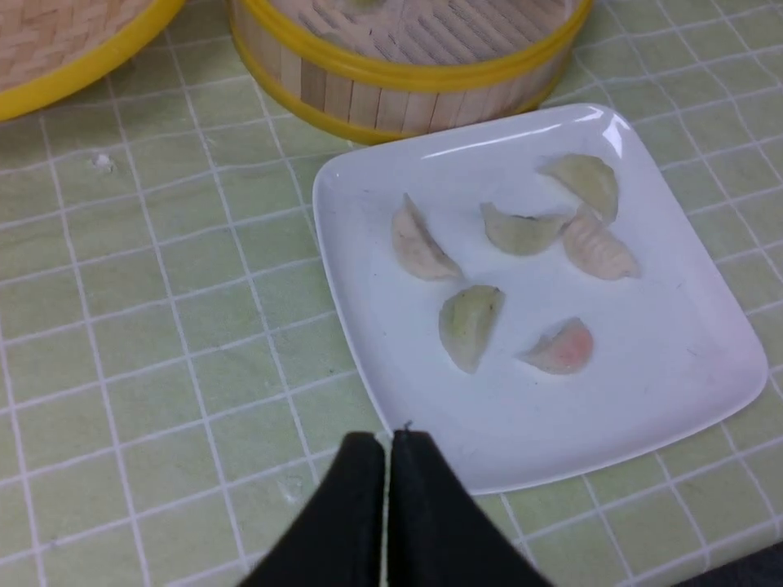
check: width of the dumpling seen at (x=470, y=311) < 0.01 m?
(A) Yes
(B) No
B
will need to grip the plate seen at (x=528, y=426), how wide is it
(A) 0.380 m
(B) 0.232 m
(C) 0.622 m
B
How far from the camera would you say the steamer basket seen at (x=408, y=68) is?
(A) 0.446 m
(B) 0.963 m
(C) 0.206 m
A
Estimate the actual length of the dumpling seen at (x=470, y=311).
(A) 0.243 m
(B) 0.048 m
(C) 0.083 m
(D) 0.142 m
B
